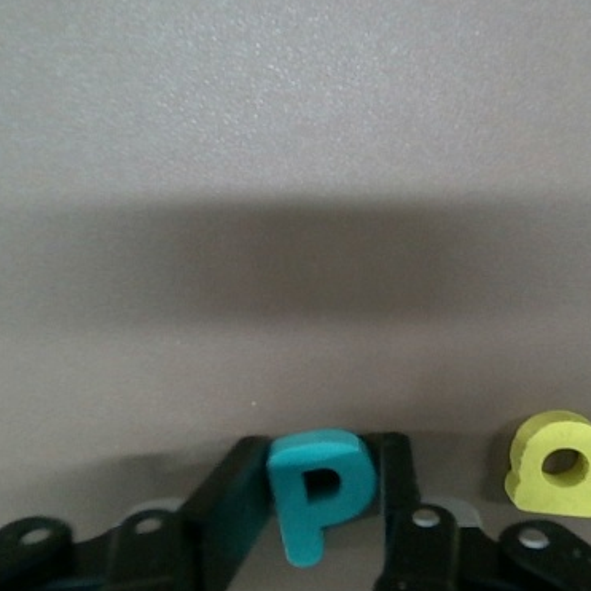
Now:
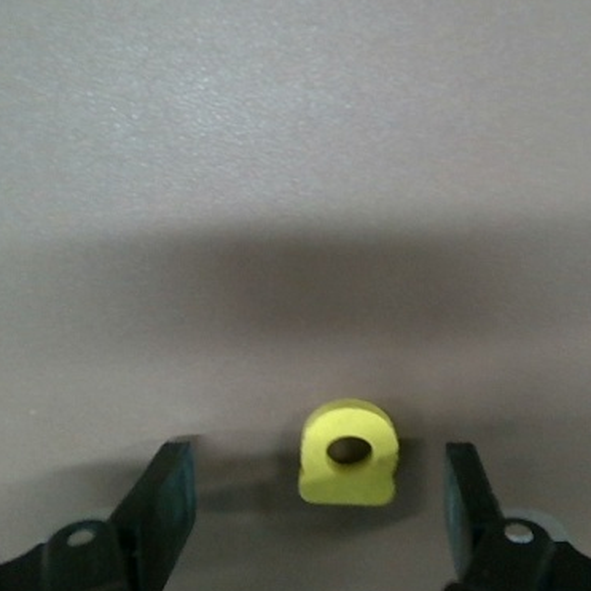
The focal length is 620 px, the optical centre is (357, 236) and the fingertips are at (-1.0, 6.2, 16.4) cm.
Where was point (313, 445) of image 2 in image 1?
[533, 455]
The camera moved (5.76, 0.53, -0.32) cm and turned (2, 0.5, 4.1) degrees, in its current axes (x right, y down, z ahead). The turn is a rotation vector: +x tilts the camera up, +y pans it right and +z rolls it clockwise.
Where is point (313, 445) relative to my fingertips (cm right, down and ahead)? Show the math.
Match in image 1: (533, 455)
Lens distortion: small
Without the rotation = (533, 455) rotated by (-2, -0.5, -4.1) degrees = (545, 466)
Disparity in x = 545 - 313 = 232 px
Pixels from centre = 545 - 357 = 188 px
Depth = (focal length * move right - pixels from centre * move ahead) / disparity = (620 * 5.76 - 188 * (-0.32)) / 232 = (3571.2 - (-60.16)) / 232 = 3631.36 / 232 = 15.7 cm
Right of the camera = (x - centre x) * depth / focal length = (313 - 357) * 15.7 / 620 = -1.1 cm
Down from the camera = (y - centre y) * depth / focal length = (445 - 236) * 15.7 / 620 = 5.3 cm
Offset = (right, down, depth) - fingertips = (-1.1, 5.3, 15.7) - (-1.0, 6.2, 16.4) = (-0.1, -0.9, -0.7) cm
Between the fingers? maybe
